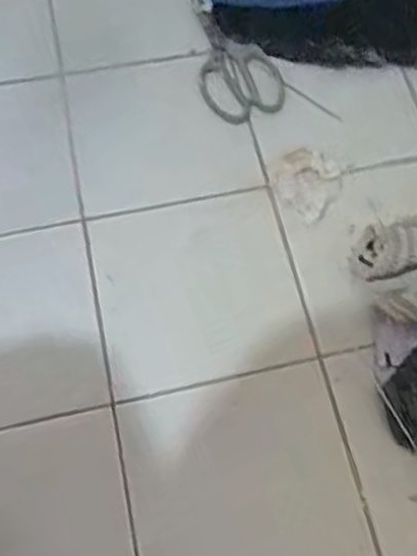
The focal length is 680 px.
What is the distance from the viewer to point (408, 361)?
0.633 m

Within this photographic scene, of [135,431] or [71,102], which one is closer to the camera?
[135,431]

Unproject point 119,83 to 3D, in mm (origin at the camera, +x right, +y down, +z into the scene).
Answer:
(-102, -226, 790)

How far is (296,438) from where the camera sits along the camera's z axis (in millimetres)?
633

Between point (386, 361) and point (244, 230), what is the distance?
0.195m

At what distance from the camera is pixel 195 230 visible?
0.698 metres

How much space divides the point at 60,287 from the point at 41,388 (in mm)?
143

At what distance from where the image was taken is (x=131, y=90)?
0.787 metres

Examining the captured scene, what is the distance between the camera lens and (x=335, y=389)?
645 mm

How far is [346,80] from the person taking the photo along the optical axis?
809 millimetres

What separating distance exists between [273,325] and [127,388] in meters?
0.152

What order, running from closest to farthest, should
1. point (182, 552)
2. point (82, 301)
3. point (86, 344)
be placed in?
point (182, 552)
point (86, 344)
point (82, 301)

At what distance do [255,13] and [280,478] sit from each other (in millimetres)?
529

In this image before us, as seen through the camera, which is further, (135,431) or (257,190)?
(257,190)

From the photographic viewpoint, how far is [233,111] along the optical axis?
2.544 feet

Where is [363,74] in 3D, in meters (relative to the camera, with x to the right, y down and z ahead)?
(0.190, -0.249, 0.812)

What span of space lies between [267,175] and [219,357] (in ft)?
0.715

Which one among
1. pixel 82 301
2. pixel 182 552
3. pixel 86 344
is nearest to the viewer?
pixel 182 552

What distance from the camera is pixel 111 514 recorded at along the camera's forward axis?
0.613 meters

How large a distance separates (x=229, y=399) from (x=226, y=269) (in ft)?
0.428

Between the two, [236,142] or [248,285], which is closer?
[248,285]

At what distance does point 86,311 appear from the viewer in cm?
77.1

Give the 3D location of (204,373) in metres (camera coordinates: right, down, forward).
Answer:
(-0.003, 0.091, 0.653)
